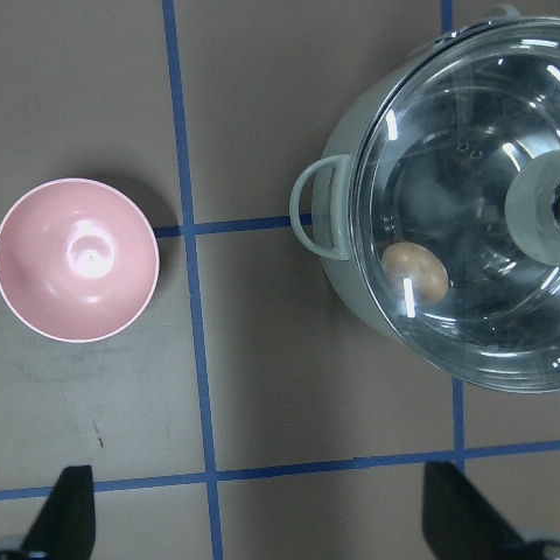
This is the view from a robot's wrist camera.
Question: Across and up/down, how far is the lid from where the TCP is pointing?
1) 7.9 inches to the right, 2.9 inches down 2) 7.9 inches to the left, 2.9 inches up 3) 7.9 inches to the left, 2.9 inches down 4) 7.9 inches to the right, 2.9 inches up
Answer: 4)

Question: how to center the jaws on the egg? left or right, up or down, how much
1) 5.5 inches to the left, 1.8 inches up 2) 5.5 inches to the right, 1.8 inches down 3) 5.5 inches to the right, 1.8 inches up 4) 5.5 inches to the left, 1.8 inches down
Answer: 3)

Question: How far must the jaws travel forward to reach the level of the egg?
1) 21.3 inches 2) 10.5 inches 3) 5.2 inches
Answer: 2)

